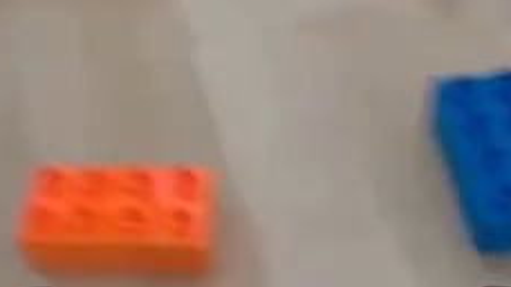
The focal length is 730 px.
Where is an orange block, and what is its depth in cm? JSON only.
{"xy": [119, 218], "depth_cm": 23.8}
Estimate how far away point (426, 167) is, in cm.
26.4
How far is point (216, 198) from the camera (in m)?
0.266
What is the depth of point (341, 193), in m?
0.261
